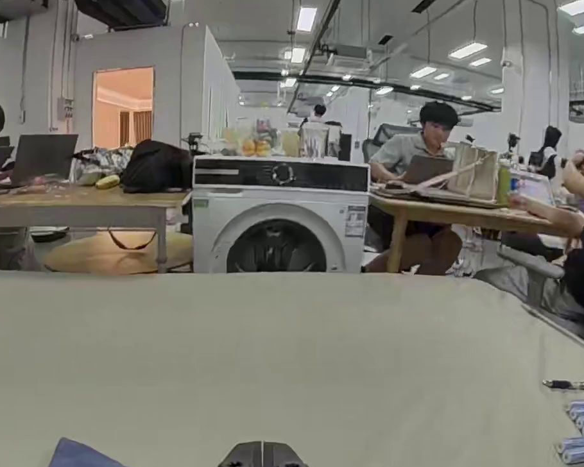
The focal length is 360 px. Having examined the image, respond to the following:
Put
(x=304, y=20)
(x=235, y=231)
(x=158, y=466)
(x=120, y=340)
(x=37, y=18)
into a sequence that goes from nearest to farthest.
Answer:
(x=158, y=466)
(x=120, y=340)
(x=235, y=231)
(x=37, y=18)
(x=304, y=20)

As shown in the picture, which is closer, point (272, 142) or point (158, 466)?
point (158, 466)

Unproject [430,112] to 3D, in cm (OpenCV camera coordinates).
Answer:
(78.1, -69.3, 192.0)

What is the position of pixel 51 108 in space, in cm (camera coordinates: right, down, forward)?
(-378.0, -216.7, 485.3)

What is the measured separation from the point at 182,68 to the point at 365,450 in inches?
249.43

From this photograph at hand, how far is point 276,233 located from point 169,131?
17.170 feet

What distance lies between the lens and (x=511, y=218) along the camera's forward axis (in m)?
1.206

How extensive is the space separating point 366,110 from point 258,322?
7.729m

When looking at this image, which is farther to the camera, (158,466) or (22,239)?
(22,239)

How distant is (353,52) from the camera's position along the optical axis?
758.9 centimetres

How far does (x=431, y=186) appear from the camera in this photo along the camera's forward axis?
49.09 inches

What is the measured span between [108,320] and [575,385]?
2.612 feet

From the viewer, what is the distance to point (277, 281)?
2.825 ft

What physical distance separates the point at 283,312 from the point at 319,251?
609 millimetres

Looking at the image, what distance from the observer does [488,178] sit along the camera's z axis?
1.235 meters

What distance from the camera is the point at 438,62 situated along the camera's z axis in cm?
739.8

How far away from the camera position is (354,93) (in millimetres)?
7679

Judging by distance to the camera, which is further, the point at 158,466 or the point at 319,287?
the point at 319,287

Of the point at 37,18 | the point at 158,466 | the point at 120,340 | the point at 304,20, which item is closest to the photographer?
the point at 158,466

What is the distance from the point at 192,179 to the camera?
1162mm

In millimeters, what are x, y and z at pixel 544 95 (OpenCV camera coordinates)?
(4286, -2470, 5072)

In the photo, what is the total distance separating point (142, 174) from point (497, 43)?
742.7 cm

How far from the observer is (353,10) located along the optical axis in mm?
7325
